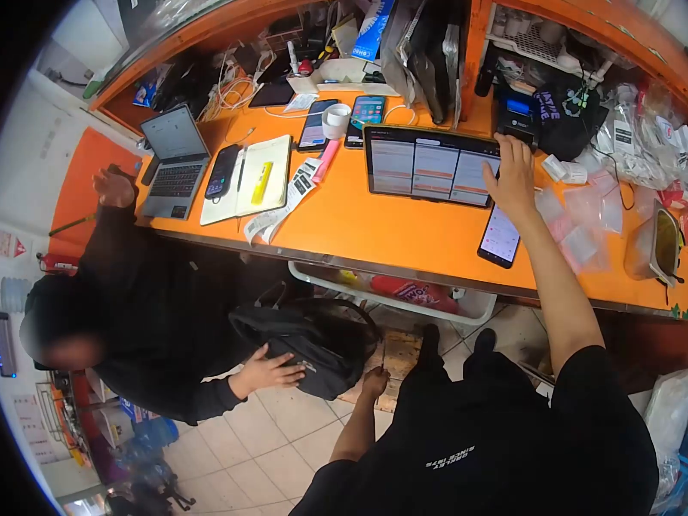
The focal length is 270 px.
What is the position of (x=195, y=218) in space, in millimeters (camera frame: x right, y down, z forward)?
(-443, -117, 688)

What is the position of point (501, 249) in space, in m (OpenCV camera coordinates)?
(0.306, -0.020, 0.453)

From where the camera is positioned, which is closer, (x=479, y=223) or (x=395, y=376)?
(x=479, y=223)

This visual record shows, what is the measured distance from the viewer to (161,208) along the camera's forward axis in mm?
731

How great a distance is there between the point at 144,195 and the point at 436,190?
999 millimetres

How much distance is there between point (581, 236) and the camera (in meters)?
0.406

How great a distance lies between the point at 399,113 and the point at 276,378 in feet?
2.378

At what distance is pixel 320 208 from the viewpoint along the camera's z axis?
1.855 feet

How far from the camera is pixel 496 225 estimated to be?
466 mm

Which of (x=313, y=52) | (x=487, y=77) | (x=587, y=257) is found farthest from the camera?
(x=313, y=52)

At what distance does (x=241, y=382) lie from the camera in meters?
0.619

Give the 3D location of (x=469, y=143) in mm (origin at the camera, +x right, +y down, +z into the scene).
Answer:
(202, -196, 377)

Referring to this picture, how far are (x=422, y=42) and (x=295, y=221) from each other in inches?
17.80

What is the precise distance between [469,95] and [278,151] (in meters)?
0.473

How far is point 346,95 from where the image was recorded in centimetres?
61.1

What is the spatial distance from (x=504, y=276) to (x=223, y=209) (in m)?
0.689

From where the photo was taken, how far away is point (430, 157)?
16.81 inches

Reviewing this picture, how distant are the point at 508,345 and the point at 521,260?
930mm

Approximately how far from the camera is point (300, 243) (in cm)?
57.1

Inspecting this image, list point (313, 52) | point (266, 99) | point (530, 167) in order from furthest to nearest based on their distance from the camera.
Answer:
1. point (266, 99)
2. point (313, 52)
3. point (530, 167)

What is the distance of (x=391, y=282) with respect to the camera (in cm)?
100.1

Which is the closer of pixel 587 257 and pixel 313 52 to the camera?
pixel 587 257

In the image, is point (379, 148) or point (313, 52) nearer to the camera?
point (379, 148)
